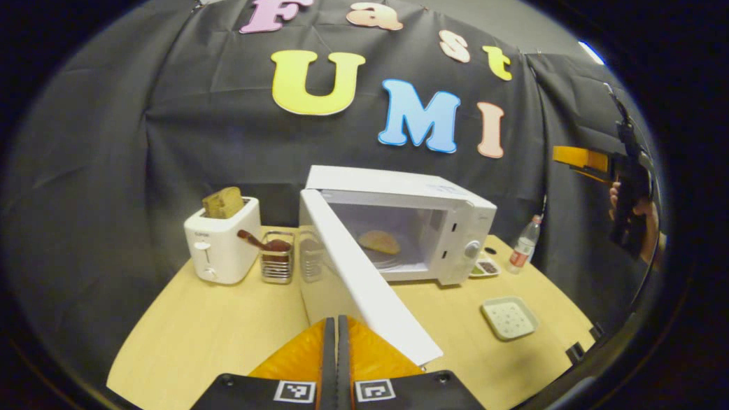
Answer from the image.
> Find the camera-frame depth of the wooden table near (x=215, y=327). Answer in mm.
292 mm.
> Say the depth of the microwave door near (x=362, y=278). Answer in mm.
172 mm.
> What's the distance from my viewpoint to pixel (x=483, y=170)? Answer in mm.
999 mm.
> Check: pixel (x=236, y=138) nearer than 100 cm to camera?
Yes.
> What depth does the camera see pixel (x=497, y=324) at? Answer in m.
0.394 m.
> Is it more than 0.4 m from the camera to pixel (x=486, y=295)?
Yes.
